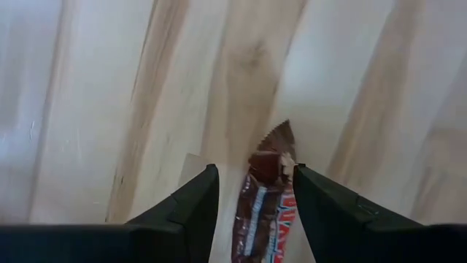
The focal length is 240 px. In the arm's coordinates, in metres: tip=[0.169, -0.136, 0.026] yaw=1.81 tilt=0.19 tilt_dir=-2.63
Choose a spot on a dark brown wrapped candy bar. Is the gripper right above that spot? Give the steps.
Dark brown wrapped candy bar: at (264, 208)
Spot straight below the gripper: (256, 164)
Offset right in the image ≈ 0.005 m
Offset up in the image ≈ -0.024 m
Image right, in the arm's axes = (cos(yaw), sin(yaw)) = (cos(1.81), sin(1.81)) = (-0.237, 0.972)
Image up, in the arm's axes = (-sin(yaw), cos(yaw)) = (-0.972, -0.237)
Move = offset right × image right + offset up × image up = 0.005 × (-0.237, 0.972) + (-0.024) × (-0.972, -0.237) = (0.022, 0.011) m
New position = tip + move = (0.169, -0.136) + (0.022, 0.011) = (0.191, -0.125) m
Length of the move = √(0.022² + 0.011²) = 0.025 m
Lined up (within 0.02 m)? 0.025 ≥ 0.02, so no
